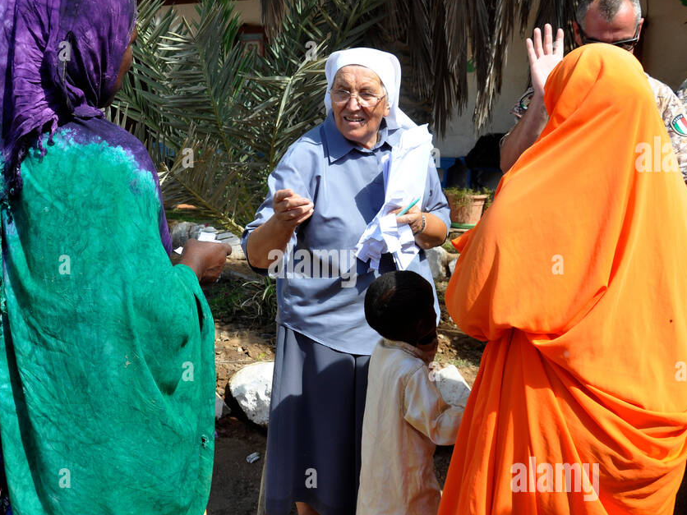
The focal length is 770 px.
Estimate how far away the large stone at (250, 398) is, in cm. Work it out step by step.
Edges: (259, 361), (259, 426)
Actual size ~ 36.9 cm
Size in pixels = 426 - 361 = 65 px
Depth = focal length * actual size / size in pixels = 770 * 36.9 / 65 = 437.1 cm
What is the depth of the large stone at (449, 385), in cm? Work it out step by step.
Edges: (442, 367), (464, 407)
Actual size ~ 24.8 cm
Size in pixels = sqrt((464 - 442)**2 + (407 - 367)**2) = 46 px
Depth = focal length * actual size / size in pixels = 770 * 24.8 / 46 = 415.1 cm
